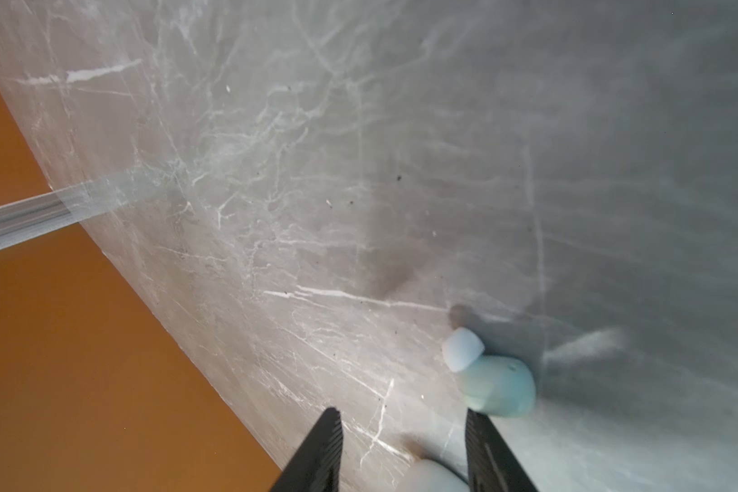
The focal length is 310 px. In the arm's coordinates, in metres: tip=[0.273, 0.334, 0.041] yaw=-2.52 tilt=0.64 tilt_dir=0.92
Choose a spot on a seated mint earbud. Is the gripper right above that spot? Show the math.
Seated mint earbud: at (496, 380)
Going straight down, the gripper lands at: (439, 361)
Error right in the image: about 0.020 m
Error up in the image: about 0.018 m (measured parallel to the ground, though from here the point appears below the landing spot)
Image right, in the arm's axes = (cos(yaw), sin(yaw)) = (cos(-2.52), sin(-2.52)) = (-0.813, -0.582)
Image up, in the arm's axes = (-sin(yaw), cos(yaw)) = (0.582, -0.813)
Move = error right * image right + error up * image up = 0.020 * (-0.813, -0.582) + 0.018 * (0.582, -0.813) = (-0.006, -0.026) m
Target = tip + move = (0.273, 0.334) + (-0.006, -0.026) = (0.267, 0.308) m
Length of the move = sqrt((-0.006)^2 + (-0.026)^2) = 0.027 m
Lined up (within 0.02 m)? 0.027 >= 0.02, so no
